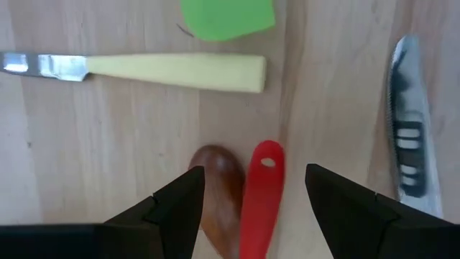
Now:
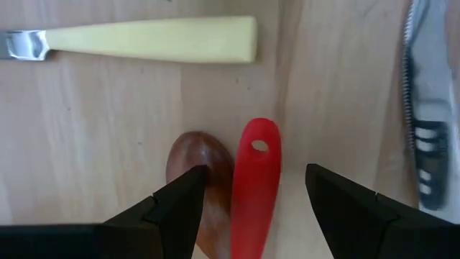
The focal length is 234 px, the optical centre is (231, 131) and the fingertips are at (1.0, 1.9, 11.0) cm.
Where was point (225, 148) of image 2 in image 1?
[238, 160]
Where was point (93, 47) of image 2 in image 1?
[126, 73]
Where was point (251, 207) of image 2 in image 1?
[259, 212]
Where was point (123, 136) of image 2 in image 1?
[146, 148]
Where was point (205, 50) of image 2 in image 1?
[222, 81]
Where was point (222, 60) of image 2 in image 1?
[236, 90]
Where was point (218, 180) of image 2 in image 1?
[230, 188]
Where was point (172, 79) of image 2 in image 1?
[191, 101]
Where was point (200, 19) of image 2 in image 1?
[218, 56]
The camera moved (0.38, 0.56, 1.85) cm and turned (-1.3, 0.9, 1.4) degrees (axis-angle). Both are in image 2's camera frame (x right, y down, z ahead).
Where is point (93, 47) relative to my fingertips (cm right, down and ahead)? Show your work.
In image 1: (126, 73)
Lens distortion: small
Without the rotation = (126, 73) rotated by (1.3, -0.9, -1.4) degrees = (119, 70)
Parallax in x = 119 - 93 = 26 px
Pixels from centre = 119 - 231 = -112 px
Depth = (focal length * move right - pixels from centre * move ahead) / parallax = (234 * 0.38 - (-112) * 1.85) / 26 = (88.92 - (-207.2)) / 26 = 296.12 / 26 = 11.4 cm
Right of the camera: about -6.9 cm
Down from the camera: about -4.1 cm
Offset = (right, down, depth) - fingertips = (-6.9, -4.1, 11.4) - (1.0, 1.9, 11.0) = (-7.9, -6.0, 0.4) cm
Would the fingertips close on that exact spot? no
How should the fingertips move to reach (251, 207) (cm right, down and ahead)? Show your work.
In image 1: (259, 212)
Lens distortion: small
Without the rotation = (259, 212) rotated by (1.3, -0.9, -1.4) degrees = (257, 205)
Parallax in x = 257 - 251 = 6 px, too small to triangulate
Depth by eye: about 9.7 cm
Right of the camera = (x - centre x) * depth / focal length = (251 - 231) * 9.7 / 234 = 0.8 cm
Down from the camera = (y - centre y) * depth / focal length = (207 - 131) * 9.7 / 234 = 3.2 cm
Offset = (right, down, depth) - fingertips = (0.8, 3.2, 9.7) - (1.0, 1.9, 11.0) = (-0.2, 1.3, -1.3) cm
Would the fingertips close on that exact spot? yes
